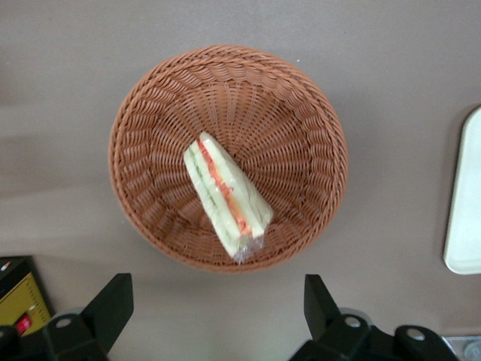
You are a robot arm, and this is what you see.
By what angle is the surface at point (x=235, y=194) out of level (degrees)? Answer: Around 42°.
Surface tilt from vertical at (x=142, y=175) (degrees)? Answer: Around 30°.
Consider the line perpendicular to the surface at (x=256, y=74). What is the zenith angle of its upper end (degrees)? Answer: Around 68°.
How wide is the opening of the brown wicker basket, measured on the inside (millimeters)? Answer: Around 273mm.
